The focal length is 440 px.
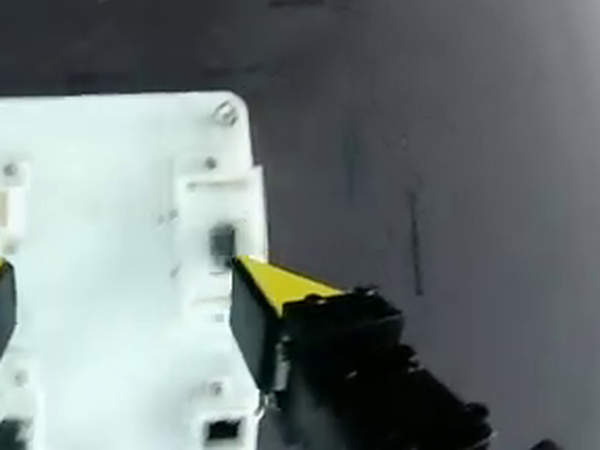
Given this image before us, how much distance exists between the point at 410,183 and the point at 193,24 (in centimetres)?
12.5

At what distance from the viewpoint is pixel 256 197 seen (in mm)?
153

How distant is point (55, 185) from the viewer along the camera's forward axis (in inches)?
5.81

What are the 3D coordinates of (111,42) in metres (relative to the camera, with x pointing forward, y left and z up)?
(0.160, 0.076, 0.075)

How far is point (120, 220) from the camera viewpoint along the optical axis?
6.16 inches

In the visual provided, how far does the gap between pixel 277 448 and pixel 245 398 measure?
4.0 centimetres

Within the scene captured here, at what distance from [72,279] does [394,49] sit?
0.591ft

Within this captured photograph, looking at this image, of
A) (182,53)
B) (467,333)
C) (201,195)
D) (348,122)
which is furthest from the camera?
(467,333)

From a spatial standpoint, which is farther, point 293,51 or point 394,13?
point 394,13

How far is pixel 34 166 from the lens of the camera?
14.4 centimetres

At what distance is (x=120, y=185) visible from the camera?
0.16 meters

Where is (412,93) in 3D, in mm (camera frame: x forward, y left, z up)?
(211, -59, 61)

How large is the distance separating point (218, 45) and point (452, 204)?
0.14 meters

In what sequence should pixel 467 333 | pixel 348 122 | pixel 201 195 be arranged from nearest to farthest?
pixel 201 195
pixel 348 122
pixel 467 333

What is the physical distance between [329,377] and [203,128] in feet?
0.38

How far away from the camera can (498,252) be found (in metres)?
0.23

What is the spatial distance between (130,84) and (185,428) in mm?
146

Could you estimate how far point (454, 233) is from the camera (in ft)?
0.72

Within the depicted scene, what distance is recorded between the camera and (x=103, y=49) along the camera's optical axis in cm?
15.9

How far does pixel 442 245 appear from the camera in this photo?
21.7cm

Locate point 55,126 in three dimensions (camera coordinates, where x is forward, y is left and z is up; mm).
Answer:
(147, 92, 36)

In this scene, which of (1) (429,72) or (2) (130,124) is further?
(1) (429,72)

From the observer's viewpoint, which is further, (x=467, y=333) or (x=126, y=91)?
(x=467, y=333)
